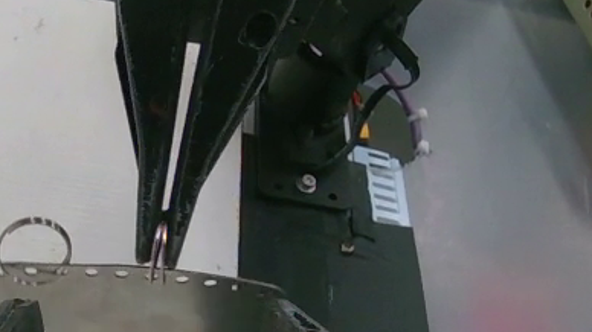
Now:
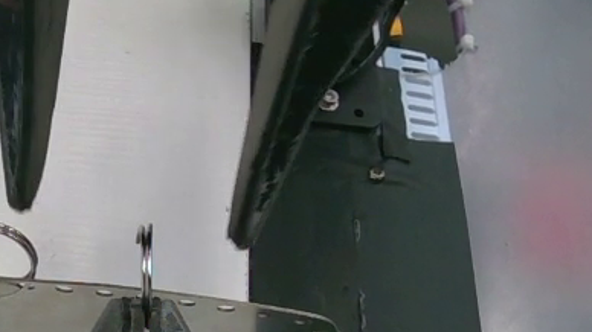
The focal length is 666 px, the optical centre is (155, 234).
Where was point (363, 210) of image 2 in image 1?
[335, 278]
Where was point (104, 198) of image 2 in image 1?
[112, 251]
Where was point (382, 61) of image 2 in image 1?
[352, 156]
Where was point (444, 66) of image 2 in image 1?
[404, 165]
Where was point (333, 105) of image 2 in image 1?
[311, 188]
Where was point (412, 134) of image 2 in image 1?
[377, 218]
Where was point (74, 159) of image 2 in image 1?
[87, 216]
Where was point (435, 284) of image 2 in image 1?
out of view
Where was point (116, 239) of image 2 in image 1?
hidden
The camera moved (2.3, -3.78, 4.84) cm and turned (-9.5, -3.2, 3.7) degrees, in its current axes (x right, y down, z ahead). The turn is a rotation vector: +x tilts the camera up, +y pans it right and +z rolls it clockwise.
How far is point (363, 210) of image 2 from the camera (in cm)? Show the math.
In image 1: (335, 278)
Lens distortion: small
With the camera's turn undone = (335, 278) rotated by (9.5, 3.2, -3.7) degrees = (375, 154)
Disparity in y = 154 - 210 = -56 px
Pixels from centre = 154 - 234 = -80 px
Depth = (focal length * move down - pixels from centre * move ahead) / disparity = (666 * (-3.78) - (-80) * 4.84) / (-56) = (-2517.48 - (-387.2)) / (-56) = -2130.28 / (-56) = 38.0 cm
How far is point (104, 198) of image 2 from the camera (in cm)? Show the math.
In image 1: (112, 251)
Lens distortion: small
With the camera's turn undone = (112, 251) rotated by (9.5, 3.2, -3.7) degrees = (147, 142)
Disparity in y = 142 - 198 = -56 px
Pixels from centre = 142 - 234 = -92 px
Depth = (focal length * move down - pixels from centre * move ahead) / disparity = (666 * (-3.78) - (-92) * 4.84) / (-56) = (-2517.48 - (-445.28)) / (-56) = -2072.2 / (-56) = 37.0 cm
